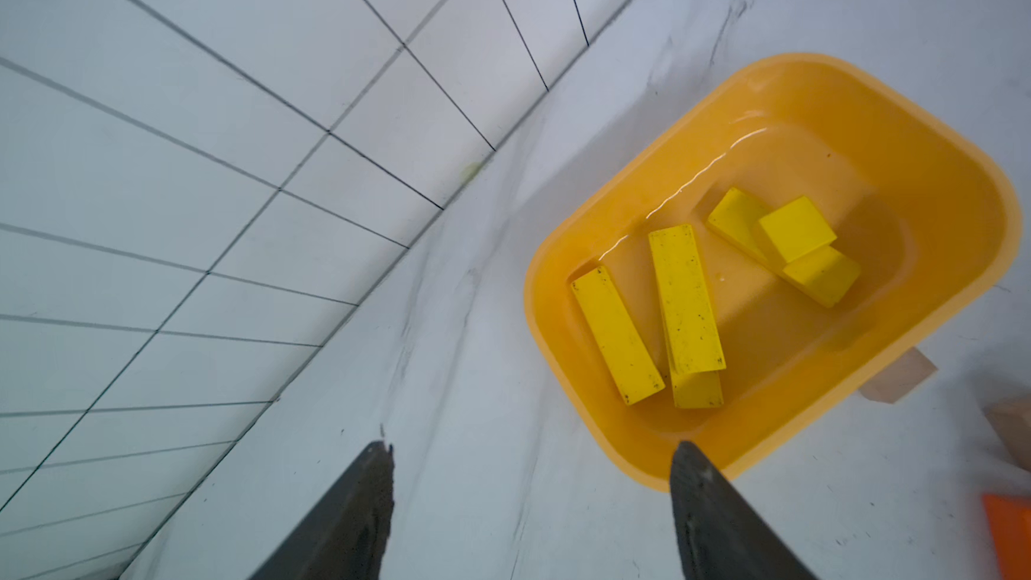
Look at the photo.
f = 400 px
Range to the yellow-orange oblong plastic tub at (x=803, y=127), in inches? approx. 11.3 inches
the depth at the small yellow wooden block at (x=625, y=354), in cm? approx. 27.5 centimeters
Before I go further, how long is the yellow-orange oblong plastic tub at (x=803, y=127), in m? approx. 0.245 meters
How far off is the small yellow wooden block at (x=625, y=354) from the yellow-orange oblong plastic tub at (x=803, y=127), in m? approx. 0.199 meters
